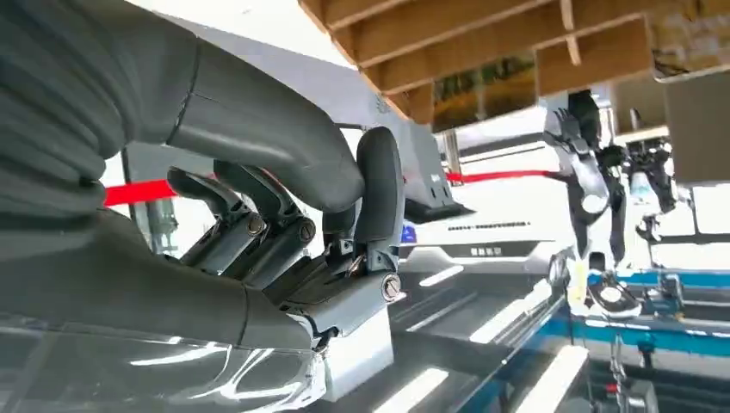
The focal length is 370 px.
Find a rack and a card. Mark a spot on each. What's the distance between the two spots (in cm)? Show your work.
Rack: at (516, 39), depth ≈ 18.0 cm
Card: at (482, 82), depth ≈ 18.8 cm
Difference across the image ≈ 2.3 cm
Depth difference = 18.8 − 18.0 = 0.8 cm
Total distance = √(difference across the image² + depth difference²) = √(2.3² + 0.8²) = 2.4 cm
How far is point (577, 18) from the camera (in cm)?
16.7
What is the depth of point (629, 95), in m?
2.231
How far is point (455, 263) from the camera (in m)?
8.341
